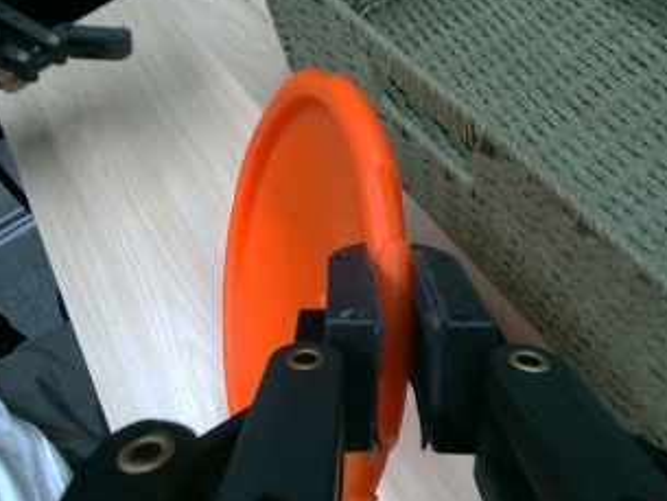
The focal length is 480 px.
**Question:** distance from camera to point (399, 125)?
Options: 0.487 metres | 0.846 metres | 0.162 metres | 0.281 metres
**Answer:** 0.281 metres

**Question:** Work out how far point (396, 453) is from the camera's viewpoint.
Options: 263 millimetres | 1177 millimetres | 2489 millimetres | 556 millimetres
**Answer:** 263 millimetres

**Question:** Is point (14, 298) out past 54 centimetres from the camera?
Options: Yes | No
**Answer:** Yes

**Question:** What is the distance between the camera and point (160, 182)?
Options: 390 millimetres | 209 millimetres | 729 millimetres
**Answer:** 390 millimetres

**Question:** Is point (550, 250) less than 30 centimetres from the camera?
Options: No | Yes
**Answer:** Yes

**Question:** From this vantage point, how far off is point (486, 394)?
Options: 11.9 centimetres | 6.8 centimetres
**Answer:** 6.8 centimetres

